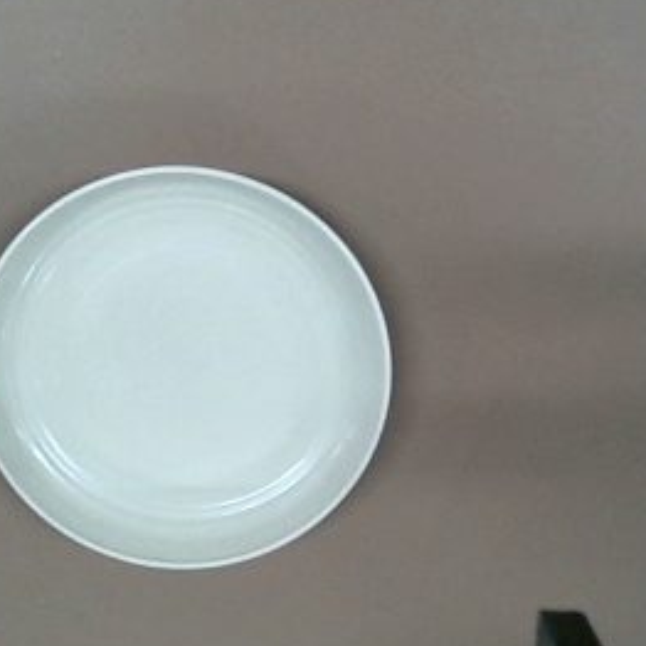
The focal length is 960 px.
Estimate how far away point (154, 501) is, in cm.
48.1
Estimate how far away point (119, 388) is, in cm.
47.1
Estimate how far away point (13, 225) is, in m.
0.457
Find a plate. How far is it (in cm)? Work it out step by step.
Position in the image: (181, 353)
Edge pixels: (181, 168), (181, 565)
Span in the image = 565 - 168 = 397 px
Physical span ≈ 19.7 cm
Depth = focal length * physical span / span in the image = 960 * 19.7 / 397 = 47.6 cm
